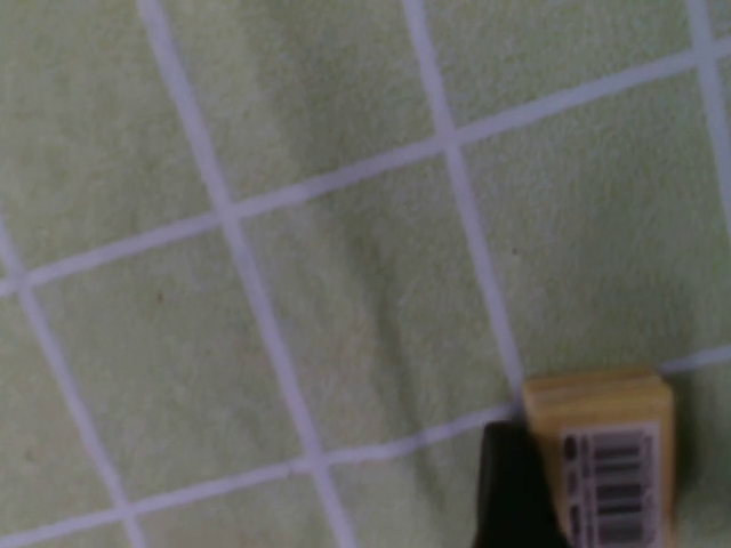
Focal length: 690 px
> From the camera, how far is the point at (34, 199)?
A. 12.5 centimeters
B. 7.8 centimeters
A
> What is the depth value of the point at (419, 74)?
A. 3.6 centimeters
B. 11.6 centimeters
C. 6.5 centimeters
B
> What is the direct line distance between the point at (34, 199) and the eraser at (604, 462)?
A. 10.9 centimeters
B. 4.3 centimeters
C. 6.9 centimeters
A
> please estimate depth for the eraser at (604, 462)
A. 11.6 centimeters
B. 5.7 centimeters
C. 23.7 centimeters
A
